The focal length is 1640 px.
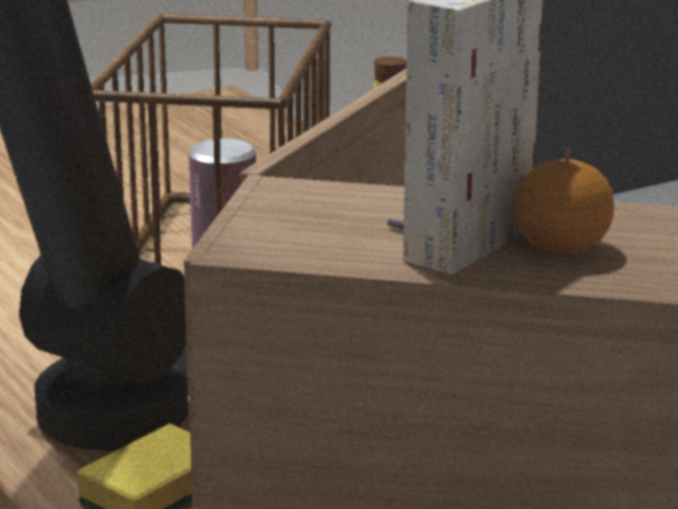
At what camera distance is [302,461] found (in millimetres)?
1075

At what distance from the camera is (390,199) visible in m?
1.15

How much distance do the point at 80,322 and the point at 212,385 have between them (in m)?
0.24

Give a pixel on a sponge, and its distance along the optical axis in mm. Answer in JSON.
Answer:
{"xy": [140, 478], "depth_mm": 1205}

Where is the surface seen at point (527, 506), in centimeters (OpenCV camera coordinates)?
(12.1, 16.2, 105.4)

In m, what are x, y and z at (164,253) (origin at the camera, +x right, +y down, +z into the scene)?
(-0.178, -0.001, 1.683)

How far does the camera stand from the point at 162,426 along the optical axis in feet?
4.31

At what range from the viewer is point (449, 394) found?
3.395ft

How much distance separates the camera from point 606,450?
1027 mm

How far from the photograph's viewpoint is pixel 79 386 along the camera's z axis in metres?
1.31

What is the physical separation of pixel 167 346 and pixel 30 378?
0.560 feet

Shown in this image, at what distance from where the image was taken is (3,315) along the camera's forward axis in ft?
5.05

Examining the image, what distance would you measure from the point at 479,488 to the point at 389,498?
6.1 cm

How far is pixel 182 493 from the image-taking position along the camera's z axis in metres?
1.22
